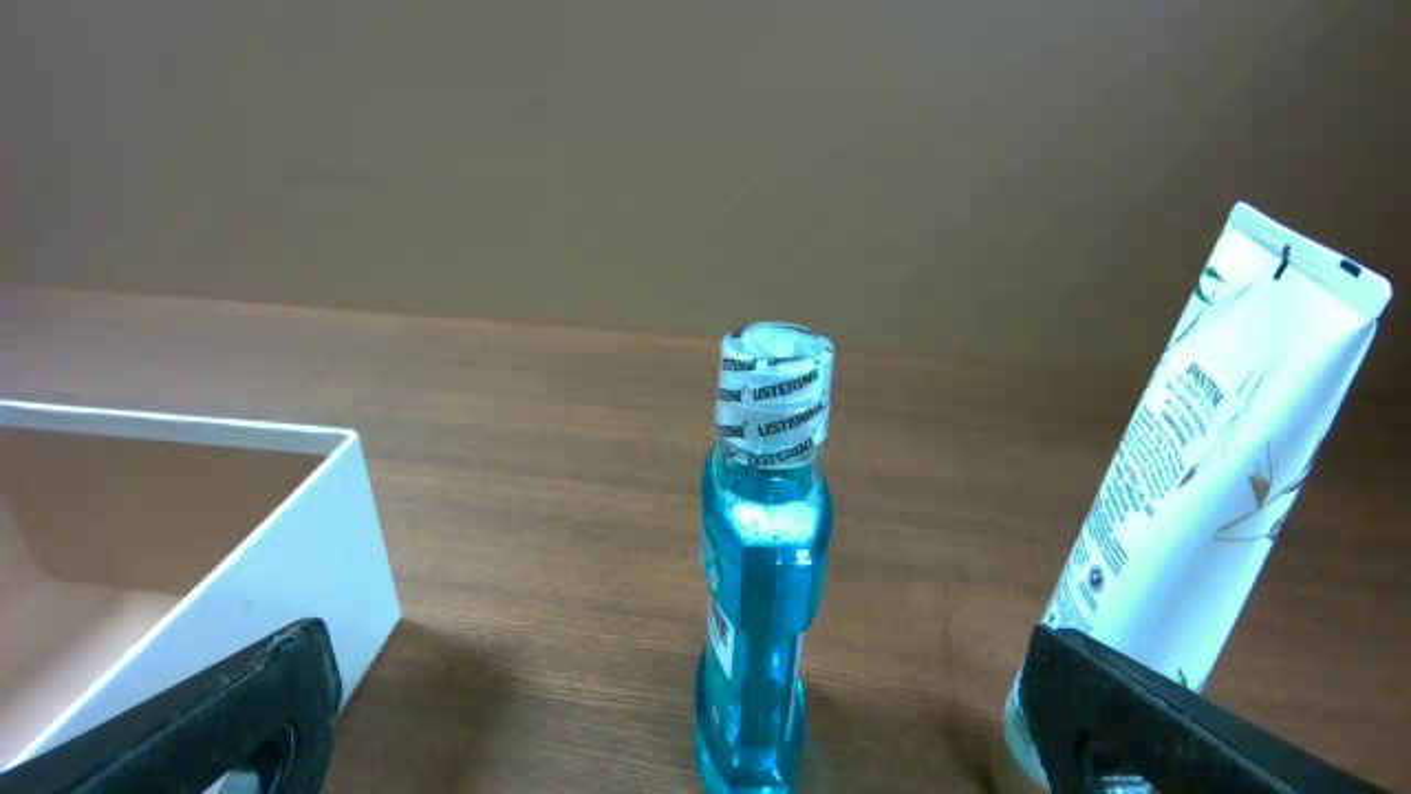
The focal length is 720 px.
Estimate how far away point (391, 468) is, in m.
0.440
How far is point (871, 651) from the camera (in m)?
0.324
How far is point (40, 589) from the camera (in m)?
0.340
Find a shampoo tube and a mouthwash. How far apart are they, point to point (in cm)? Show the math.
Shampoo tube: at (1202, 497), depth ≈ 18.0 cm
Mouthwash: at (766, 596), depth ≈ 19.6 cm
Gap across the image ≈ 11.3 cm
Depth gap = 19.6 - 18.0 = 1.6 cm
Straight-line distance = √(gap across the image² + depth gap²) = √(11.3² + 1.6²) = 11.4 cm
